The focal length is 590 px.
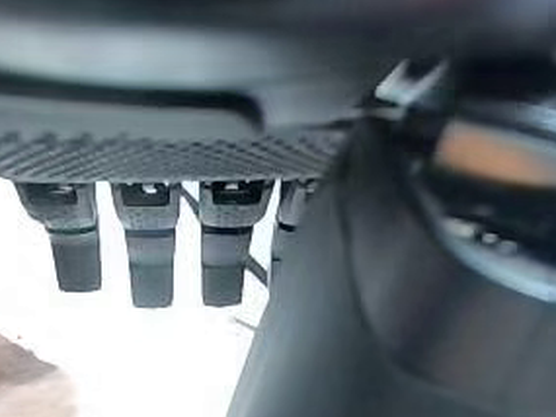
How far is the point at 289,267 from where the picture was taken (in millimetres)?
74

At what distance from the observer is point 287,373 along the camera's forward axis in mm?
68

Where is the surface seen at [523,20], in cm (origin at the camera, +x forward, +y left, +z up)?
(6.0, -2.0, 1.5)

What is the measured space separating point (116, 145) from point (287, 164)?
0.074 ft

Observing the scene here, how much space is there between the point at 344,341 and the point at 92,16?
0.130ft

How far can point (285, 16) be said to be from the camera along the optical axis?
0.058 m

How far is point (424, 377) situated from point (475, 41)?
1.23 inches

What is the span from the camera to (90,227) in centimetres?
14.3

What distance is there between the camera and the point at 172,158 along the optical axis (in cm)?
7.9

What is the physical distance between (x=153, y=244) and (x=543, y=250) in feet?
0.355

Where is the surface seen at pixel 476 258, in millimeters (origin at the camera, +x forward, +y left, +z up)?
(58, -18, -5)

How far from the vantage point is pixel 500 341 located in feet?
0.187

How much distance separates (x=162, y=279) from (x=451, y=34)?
0.115 meters

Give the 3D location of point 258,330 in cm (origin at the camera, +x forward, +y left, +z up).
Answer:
(8.2, 0.3, -1.7)

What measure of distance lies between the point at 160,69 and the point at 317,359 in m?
0.034

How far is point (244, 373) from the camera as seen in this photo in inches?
3.24

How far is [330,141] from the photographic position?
75 millimetres

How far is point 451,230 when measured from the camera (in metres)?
0.061
